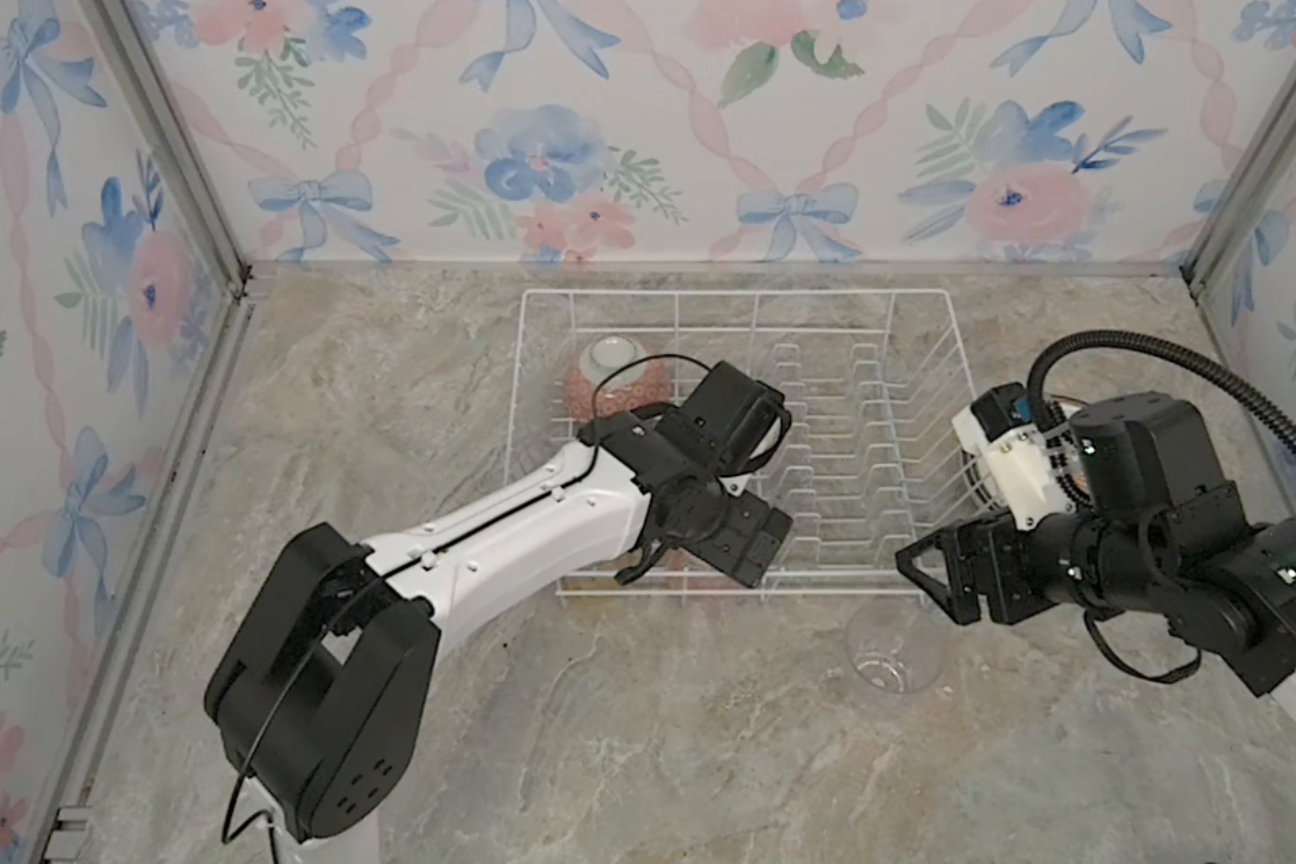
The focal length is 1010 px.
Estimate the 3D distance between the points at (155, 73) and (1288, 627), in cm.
107.1
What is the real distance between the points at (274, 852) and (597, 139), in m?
0.790
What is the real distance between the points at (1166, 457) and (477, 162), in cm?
82.4
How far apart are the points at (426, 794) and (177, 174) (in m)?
0.710
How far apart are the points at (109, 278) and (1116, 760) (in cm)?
104.1
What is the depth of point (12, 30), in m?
0.857
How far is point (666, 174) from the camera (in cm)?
116.4
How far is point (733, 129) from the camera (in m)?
1.117
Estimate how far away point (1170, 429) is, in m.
0.545
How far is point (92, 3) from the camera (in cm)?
95.3
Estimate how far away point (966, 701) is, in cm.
89.8
